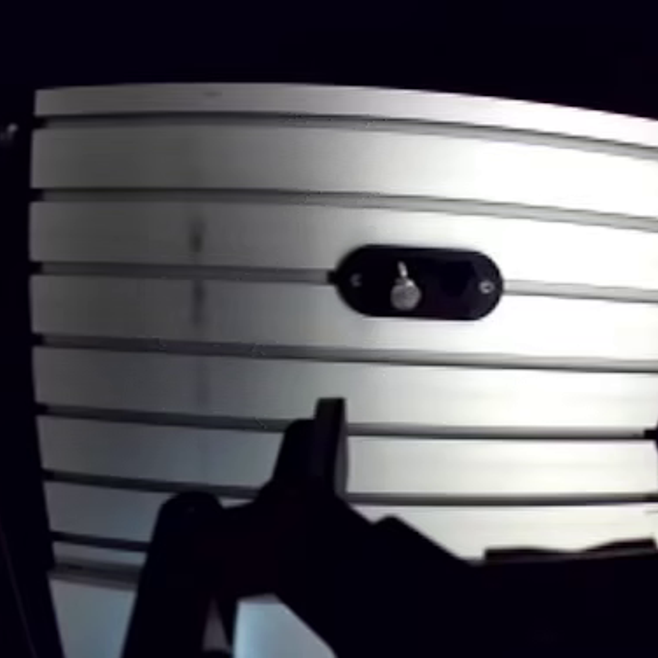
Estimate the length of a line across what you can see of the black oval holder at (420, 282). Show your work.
True size ~ 4.4 cm
Edge pixels: (414, 317), (417, 247)
Apparent size = sqrt((417 - 414)**2 + (317 - 247)**2) = 70 px
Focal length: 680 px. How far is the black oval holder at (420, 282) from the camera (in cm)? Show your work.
Distance from the camera = focal length * true size / apparent size = 680 * 4.4 / 70 = 42.7 cm
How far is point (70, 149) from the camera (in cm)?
40.0
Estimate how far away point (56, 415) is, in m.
0.431
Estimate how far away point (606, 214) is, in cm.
43.5
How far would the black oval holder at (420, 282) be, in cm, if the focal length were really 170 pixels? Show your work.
Distance from the camera = focal length * true size / apparent size = 170 * 4.4 / 70 = 10.7 cm
